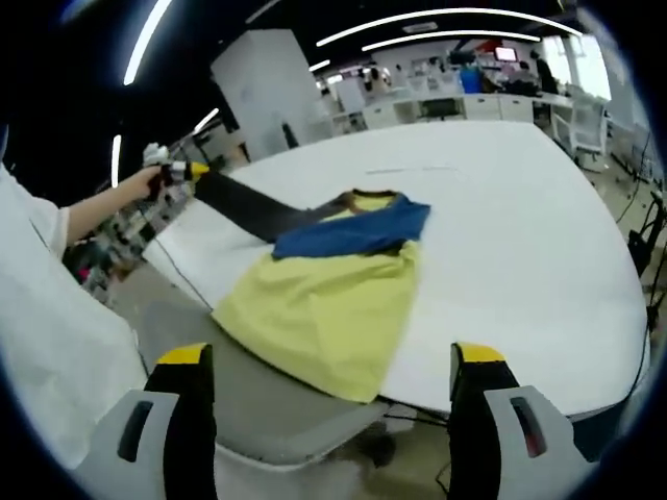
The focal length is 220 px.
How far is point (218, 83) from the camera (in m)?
2.533
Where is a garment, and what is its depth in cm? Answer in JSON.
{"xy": [325, 317], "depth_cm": 31.9}
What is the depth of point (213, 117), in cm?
401.8
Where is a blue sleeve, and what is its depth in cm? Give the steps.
Pixel: (371, 231)
Edges: (274, 257), (427, 213)
Apparent span = sqrt((427 - 274)^2 + (257 - 213)^2) = 159 px
Real span ≈ 33.4 cm
Depth = focal length * real span / apparent span = 220 * 33.4 / 159 = 46.2 cm
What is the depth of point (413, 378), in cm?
21.2
